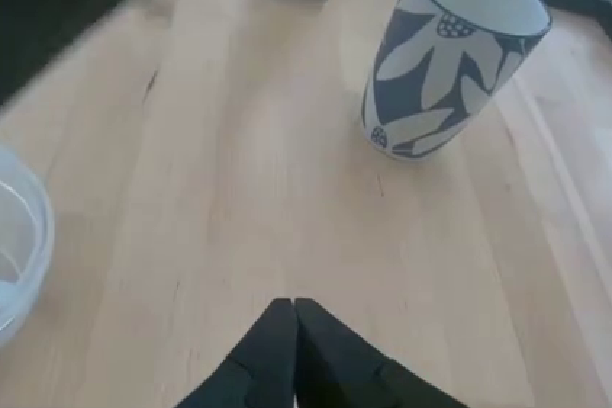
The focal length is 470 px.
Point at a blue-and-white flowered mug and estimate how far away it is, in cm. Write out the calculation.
Position in the image: (443, 61)
Endpoints: (390, 16), (490, 99)
Apparent size = √((490 − 390)² + (99 − 16)²) = 130 px
Physical size ≈ 8.0 cm
Distance from the camera = focal length × physical size / apparent size = 470 × 8.0 / 130 = 28.9 cm
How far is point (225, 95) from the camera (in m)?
0.34
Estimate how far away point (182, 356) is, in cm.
22.5
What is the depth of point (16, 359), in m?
0.21
